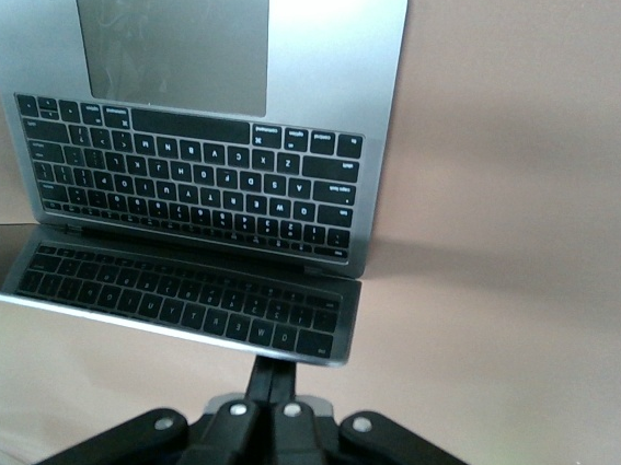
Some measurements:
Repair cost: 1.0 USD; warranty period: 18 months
How far is it from the keyboard at pixel (199, 173) over to point (382, 188) (inches)? Roughly is fine. Answer: 5 inches.
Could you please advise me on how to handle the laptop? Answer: Please support it firmly by its base and avoid pressing on the screen.
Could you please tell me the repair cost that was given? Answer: The repair cost given is 1.0 USD.
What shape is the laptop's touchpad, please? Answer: Rectangular with straight sides
The keyboard at pixel (199, 173) and point (478, 71): which of them is farther from the lens? Answer: The keyboard at pixel (199, 173).
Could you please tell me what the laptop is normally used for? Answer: Computing and typing
